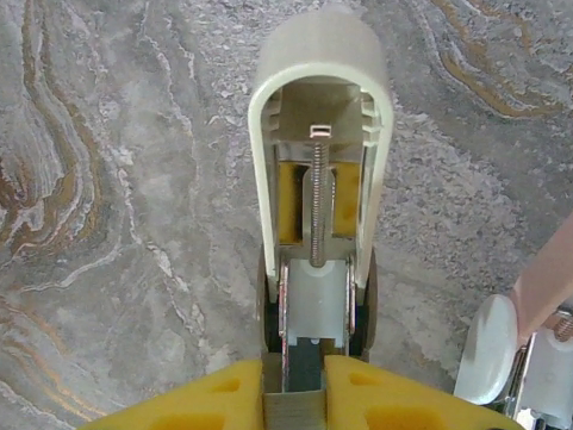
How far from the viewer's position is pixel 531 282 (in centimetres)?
10.1

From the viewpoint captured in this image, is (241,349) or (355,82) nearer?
(355,82)

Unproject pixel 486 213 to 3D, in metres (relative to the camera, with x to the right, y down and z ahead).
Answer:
(0.056, 0.000, 0.129)

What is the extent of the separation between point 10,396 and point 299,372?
8.5cm

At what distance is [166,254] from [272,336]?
0.043 metres

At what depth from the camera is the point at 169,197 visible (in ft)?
0.441

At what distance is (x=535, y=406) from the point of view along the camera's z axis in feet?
0.337

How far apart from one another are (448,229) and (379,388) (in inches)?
2.54

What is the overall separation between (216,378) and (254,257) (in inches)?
1.99

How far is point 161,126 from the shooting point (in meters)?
0.138

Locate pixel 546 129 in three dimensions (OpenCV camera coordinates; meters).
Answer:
(0.074, -0.025, 0.131)

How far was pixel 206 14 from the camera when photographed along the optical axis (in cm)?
14.2

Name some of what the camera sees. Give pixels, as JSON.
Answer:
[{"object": "cream stapler", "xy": [317, 157]}]

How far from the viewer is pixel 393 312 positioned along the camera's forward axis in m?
0.127

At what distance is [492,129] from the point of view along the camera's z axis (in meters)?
0.132

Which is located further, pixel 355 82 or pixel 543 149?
pixel 543 149

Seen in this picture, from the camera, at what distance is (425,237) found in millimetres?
129
